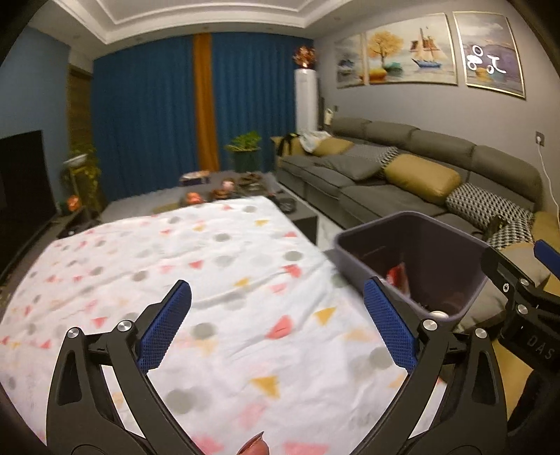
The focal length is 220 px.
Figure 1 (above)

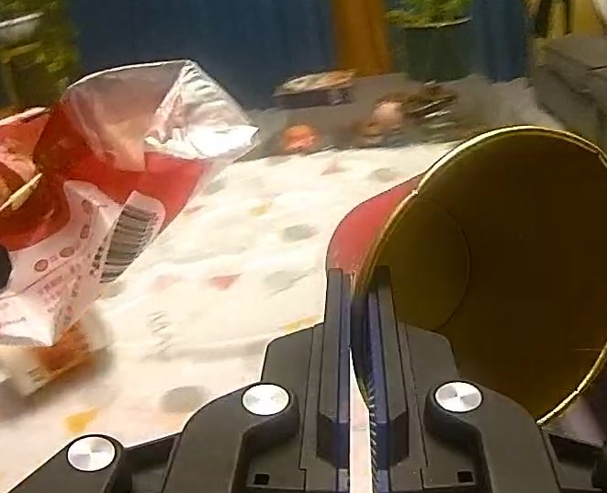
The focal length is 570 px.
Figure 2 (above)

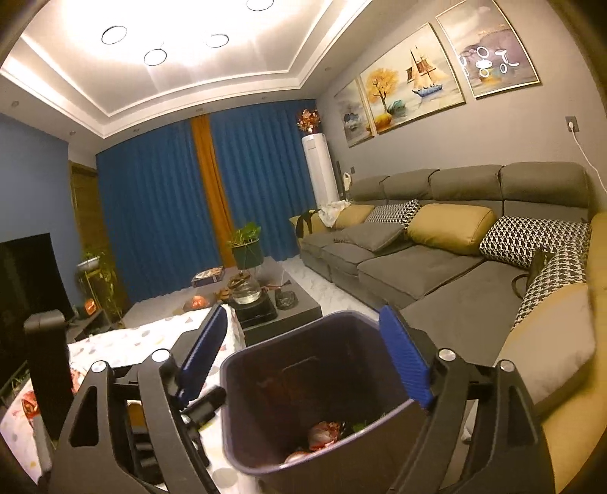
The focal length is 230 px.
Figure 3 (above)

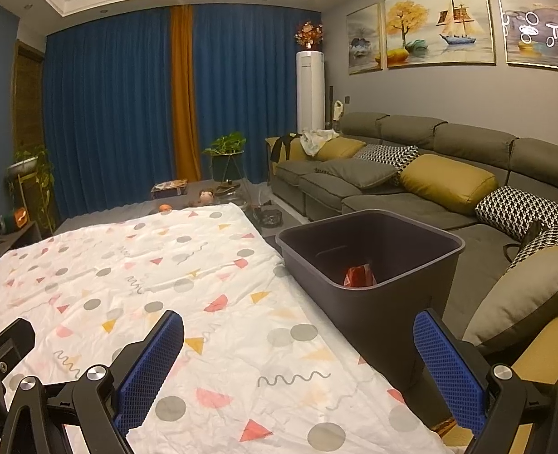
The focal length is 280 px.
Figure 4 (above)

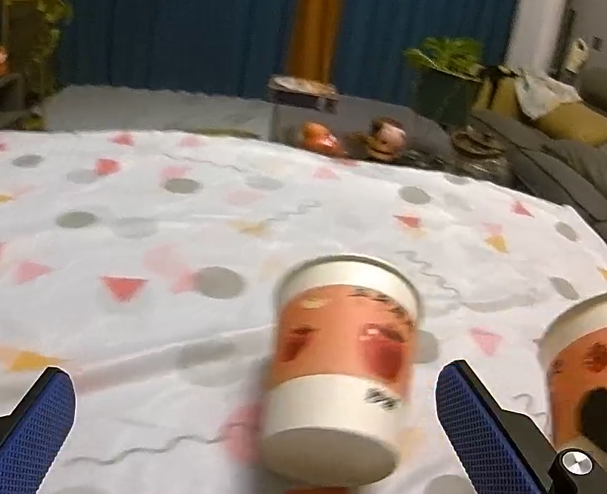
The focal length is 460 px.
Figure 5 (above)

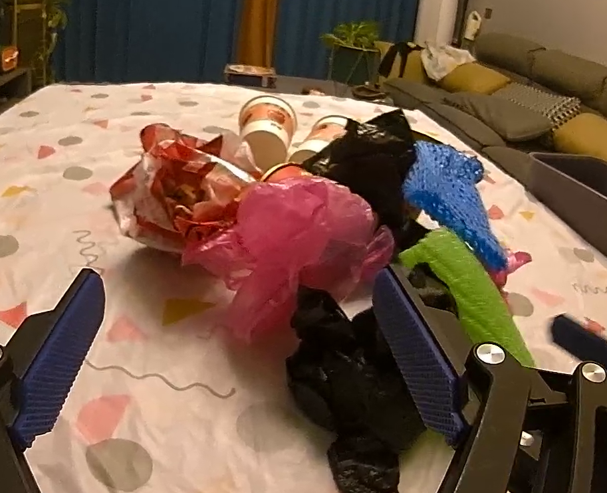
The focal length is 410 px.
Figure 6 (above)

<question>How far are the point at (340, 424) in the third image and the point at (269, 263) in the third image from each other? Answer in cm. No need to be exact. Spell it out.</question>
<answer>One hundred sixty centimetres</answer>
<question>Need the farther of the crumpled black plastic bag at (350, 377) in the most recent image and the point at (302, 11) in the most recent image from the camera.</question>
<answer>The point at (302, 11) in the most recent image</answer>
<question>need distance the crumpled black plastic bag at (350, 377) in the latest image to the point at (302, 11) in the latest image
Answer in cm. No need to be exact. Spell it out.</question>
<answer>Three hundred thirty-six centimetres</answer>
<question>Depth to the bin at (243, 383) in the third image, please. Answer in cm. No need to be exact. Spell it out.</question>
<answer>Thirty centimetres</answer>
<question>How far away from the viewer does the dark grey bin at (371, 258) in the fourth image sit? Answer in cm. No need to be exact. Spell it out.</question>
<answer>Fifty-two centimetres</answer>
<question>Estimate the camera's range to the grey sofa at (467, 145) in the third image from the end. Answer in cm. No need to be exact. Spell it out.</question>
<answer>One hundred forty-six centimetres</answer>
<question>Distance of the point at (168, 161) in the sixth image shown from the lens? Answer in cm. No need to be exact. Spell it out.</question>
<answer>Twenty-four centimetres</answer>
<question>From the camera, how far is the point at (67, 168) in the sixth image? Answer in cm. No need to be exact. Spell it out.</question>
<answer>Thirty-six centimetres</answer>
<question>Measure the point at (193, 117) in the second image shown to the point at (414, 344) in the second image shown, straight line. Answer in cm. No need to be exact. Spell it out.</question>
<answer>Twelve centimetres</answer>
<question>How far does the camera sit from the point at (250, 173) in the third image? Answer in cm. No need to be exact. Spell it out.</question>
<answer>Three hundred twelve centimetres</answer>
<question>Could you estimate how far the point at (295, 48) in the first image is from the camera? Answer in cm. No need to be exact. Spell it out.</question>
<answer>Two hundred fifty-eight centimetres</answer>
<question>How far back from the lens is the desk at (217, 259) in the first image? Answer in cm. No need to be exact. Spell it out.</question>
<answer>Thirty-five centimetres</answer>
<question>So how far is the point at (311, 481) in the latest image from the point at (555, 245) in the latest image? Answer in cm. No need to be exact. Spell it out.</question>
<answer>Thirty-seven centimetres</answer>
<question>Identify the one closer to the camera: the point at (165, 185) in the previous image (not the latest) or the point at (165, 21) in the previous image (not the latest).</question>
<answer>The point at (165, 185) in the previous image (not the latest)</answer>
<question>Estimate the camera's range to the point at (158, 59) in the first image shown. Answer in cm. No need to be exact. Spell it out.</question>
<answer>One hundred ninety-nine centimetres</answer>
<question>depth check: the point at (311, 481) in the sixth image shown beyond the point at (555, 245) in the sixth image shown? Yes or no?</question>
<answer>No</answer>
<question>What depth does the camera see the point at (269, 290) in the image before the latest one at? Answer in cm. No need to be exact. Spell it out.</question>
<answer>Twenty-seven centimetres</answer>
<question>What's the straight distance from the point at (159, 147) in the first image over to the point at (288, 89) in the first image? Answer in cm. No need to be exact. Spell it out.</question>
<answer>Two hundred fourteen centimetres</answer>
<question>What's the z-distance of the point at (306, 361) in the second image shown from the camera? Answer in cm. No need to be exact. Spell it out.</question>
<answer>Ten centimetres</answer>
